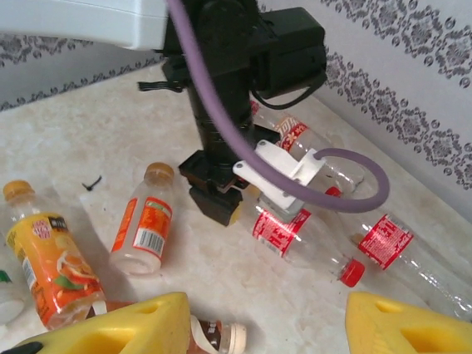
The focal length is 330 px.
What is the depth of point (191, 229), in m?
0.456
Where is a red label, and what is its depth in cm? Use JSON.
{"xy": [385, 243], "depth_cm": 41.6}
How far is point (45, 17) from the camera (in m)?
0.179
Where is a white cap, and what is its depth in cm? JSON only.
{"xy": [238, 332], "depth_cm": 35.2}
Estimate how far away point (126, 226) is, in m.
0.381
